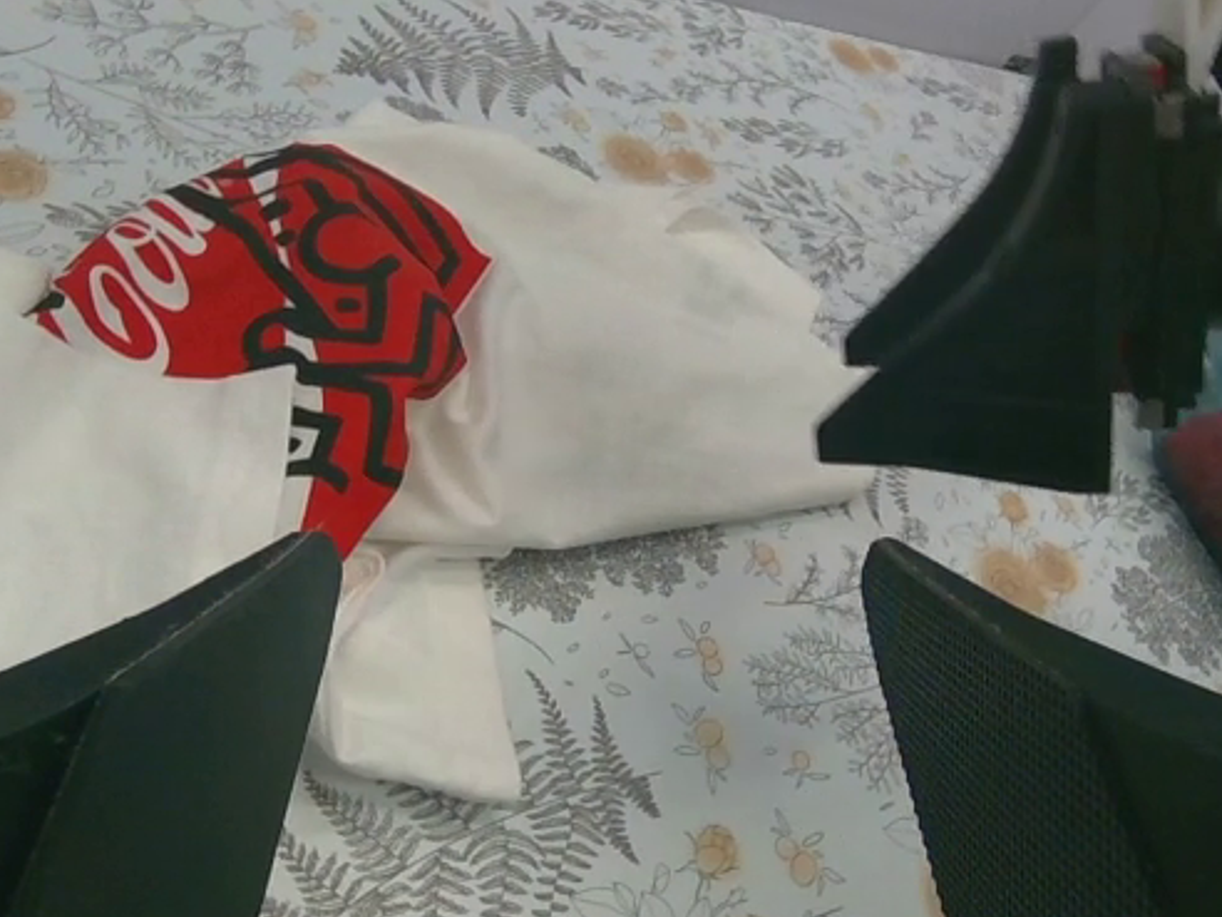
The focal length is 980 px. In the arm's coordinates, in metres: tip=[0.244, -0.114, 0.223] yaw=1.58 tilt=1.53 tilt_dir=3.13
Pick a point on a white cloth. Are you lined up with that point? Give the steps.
White cloth: pixel (28, 488)
Spot straight below the gripper: (310, 864)
Offset right in the image: about -0.111 m
Offset up in the image: about 0.097 m
Image right, in the arm's axes = (cos(yaw), sin(yaw)) = (cos(1.58), sin(1.58)) = (-0.009, 1.000)
Image up, in the arm's axes = (-sin(yaw), cos(yaw)) = (-1.000, -0.009)
Move = offset right * image right + offset up * image up = -0.111 * (-0.009, 1.000) + 0.097 * (-1.000, -0.009) = (-0.096, -0.112) m
Goal = tip + move = (0.244, -0.114) + (-0.096, -0.112) = (0.148, -0.226) m
Length of the move = sqrt((-0.096)^2 + (-0.112)^2) = 0.148 m
Lined up (within 0.02 m)? 0.148 >= 0.02, so no
